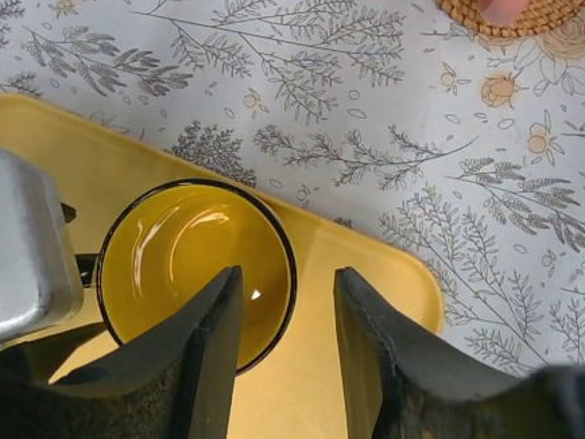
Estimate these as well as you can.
**Distance from point (x=520, y=276) to point (x=410, y=85), in cm? Leave out the unit.**
12.8

**Work out how far point (x=560, y=139) is from the camera's viewpoint. (in cm) Leave out the unit.**
30.3

**Give me the depth of point (x=360, y=314). (in cm) Leave out the unit.**
10.5

**What's the range from the camera to point (x=452, y=6), in cm? Leave out the unit.**
30.3

